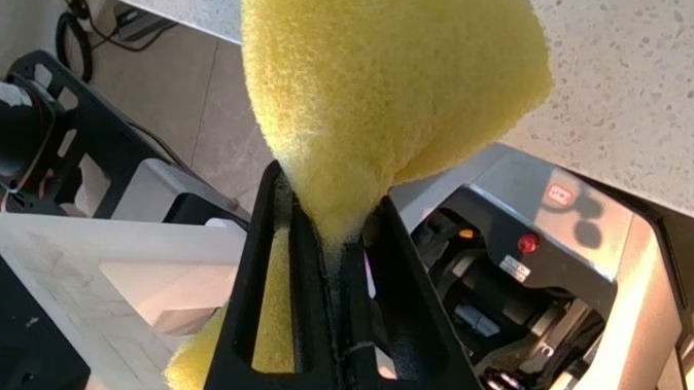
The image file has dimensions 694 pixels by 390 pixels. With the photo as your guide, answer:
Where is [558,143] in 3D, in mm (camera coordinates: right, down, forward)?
(109, -27, 367)

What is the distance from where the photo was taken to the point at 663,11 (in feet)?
1.094

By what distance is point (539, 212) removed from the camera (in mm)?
1016

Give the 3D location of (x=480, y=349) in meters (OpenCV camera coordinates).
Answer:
(0.197, 0.234, 1.042)

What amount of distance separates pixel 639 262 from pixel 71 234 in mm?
796

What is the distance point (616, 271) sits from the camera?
0.960m

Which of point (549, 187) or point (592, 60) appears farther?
point (549, 187)

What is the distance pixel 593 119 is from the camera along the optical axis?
356 millimetres

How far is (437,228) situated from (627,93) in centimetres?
79.1

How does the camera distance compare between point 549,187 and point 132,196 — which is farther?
point 549,187

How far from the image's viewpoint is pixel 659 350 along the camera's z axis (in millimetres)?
961

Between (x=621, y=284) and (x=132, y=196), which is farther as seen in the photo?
(x=621, y=284)

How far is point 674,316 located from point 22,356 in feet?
2.964

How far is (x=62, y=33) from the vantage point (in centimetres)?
197.9

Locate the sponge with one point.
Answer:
(377,35)

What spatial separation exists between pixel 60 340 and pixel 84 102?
1.323 feet

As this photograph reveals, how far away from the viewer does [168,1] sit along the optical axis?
1.691 ft

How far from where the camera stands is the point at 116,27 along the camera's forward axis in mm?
1876
